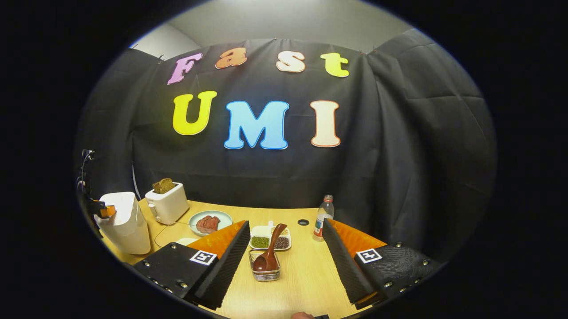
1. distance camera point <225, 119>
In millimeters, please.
731 millimeters.
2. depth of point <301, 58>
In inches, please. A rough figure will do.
28 inches.
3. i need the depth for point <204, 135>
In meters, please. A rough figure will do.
0.73 meters.
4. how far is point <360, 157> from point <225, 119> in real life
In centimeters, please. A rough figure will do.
81 centimeters.
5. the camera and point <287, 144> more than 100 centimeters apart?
No.
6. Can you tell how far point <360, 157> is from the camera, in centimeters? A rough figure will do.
74 centimeters.
